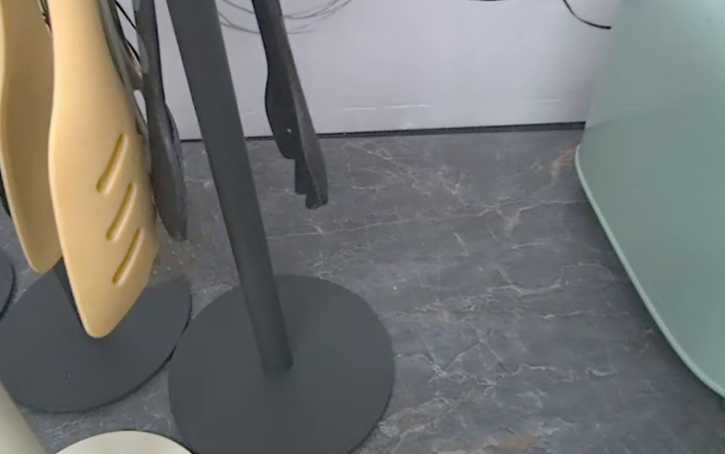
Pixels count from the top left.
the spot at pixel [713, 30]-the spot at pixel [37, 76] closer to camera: The spot at pixel [37, 76].
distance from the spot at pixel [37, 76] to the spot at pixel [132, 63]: 4.1 centimeters.
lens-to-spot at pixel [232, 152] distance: 27.4 centimeters.
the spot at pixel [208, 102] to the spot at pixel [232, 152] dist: 2.7 centimeters.
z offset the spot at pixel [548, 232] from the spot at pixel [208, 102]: 20.9 centimeters.
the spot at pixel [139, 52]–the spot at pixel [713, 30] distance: 27.1 centimeters.
